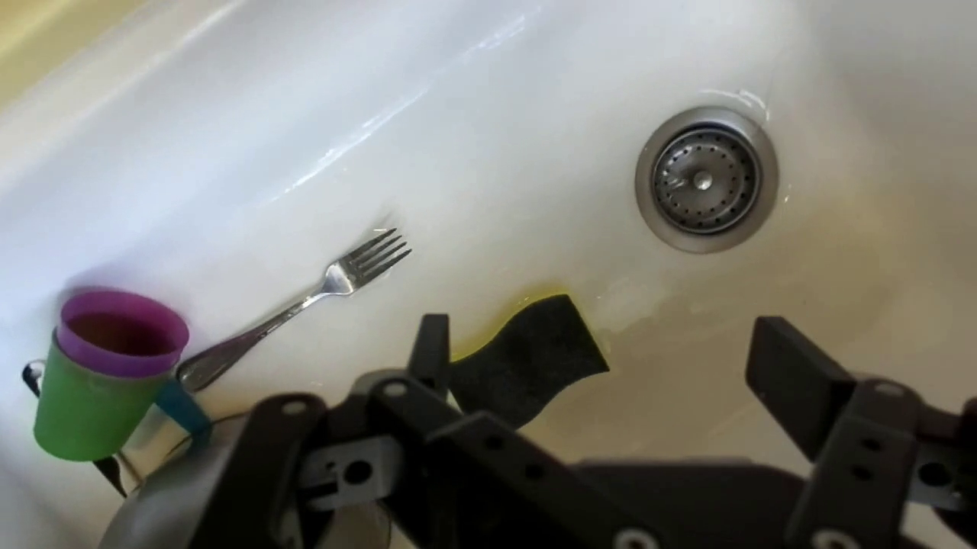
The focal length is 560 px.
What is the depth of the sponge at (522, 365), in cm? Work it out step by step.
Actual size ≈ 6.7 cm
Edge pixels: (500, 330), (547, 403)
Size in the image = √((547 − 500)² + (403 − 330)²) = 87 px
Distance = focal length × actual size ÷ size in the image = 560 × 6.7 ÷ 87 = 43.1 cm
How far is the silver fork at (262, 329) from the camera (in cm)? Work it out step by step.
Actual size ≈ 20.4 cm
Edge pixels: (180, 383), (401, 239)
Size in the image = √((401 − 180)² + (383 − 239)²) = 264 px
Distance = focal length × actual size ÷ size in the image = 560 × 20.4 ÷ 264 = 43.3 cm
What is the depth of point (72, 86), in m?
0.395
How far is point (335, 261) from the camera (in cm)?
42.4
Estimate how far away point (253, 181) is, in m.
0.413
